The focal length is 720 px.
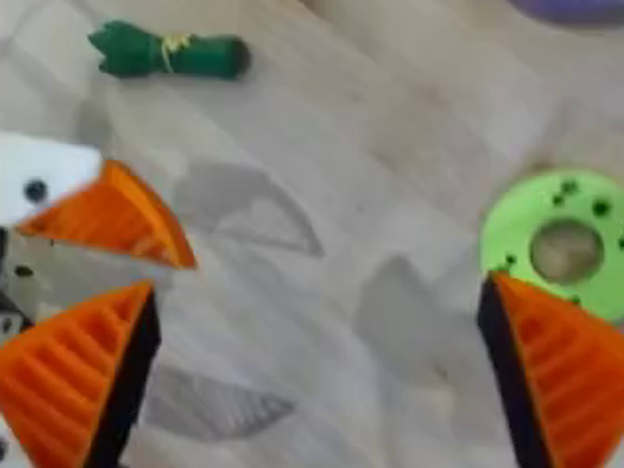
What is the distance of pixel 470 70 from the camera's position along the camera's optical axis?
16.45 inches

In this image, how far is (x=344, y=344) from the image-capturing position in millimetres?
442

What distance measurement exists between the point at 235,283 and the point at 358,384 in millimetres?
101

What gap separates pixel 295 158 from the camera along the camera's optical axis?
0.45 m

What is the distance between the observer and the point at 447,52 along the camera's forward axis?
0.42 metres

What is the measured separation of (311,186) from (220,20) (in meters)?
0.12

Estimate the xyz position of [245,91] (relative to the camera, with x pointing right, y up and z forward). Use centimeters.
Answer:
(-4.2, 8.9, 45.9)

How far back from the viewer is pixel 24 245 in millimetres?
511

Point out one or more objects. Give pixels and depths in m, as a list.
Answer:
- vegetable (168, 54): 0.449 m

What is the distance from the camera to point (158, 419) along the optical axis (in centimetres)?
48.3

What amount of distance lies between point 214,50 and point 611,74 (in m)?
0.22

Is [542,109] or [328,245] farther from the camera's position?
[328,245]

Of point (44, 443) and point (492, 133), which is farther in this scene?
point (492, 133)

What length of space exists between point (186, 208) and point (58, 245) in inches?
4.07

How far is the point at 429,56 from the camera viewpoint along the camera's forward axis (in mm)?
425

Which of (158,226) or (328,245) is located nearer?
(158,226)

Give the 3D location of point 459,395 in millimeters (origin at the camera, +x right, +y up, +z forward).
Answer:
(86, -95, 422)

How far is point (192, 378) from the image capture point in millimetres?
475
